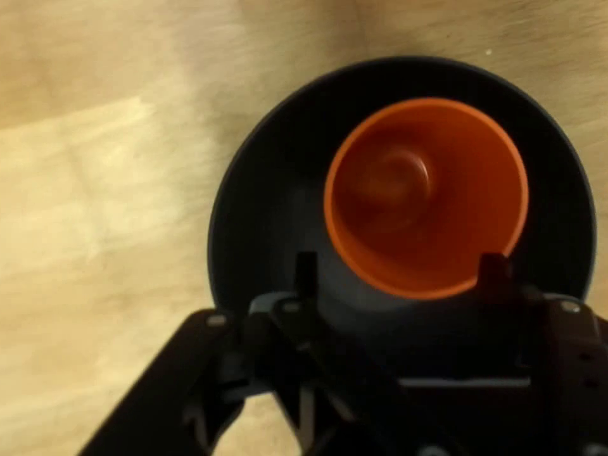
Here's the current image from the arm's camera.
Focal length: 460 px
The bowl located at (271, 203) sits 25cm from the camera.
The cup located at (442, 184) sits 24cm from the camera.
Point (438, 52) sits 26cm from the camera.
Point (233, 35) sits 26cm from the camera.
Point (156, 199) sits 28cm from the camera.
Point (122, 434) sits 8cm from the camera.
